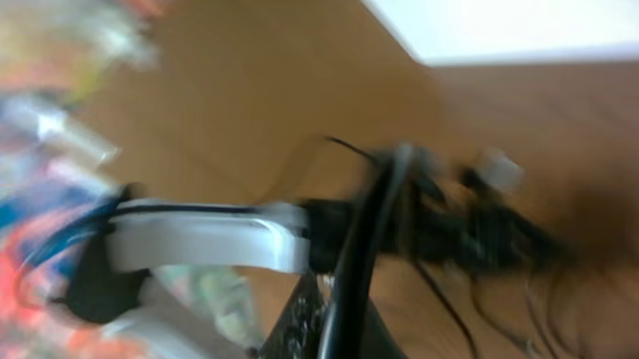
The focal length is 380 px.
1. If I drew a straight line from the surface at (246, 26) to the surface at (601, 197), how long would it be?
83.8cm.
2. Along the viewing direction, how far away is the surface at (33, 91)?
86.2cm.
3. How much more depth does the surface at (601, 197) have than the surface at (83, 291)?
10.9cm.
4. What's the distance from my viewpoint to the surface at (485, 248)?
36.4cm.
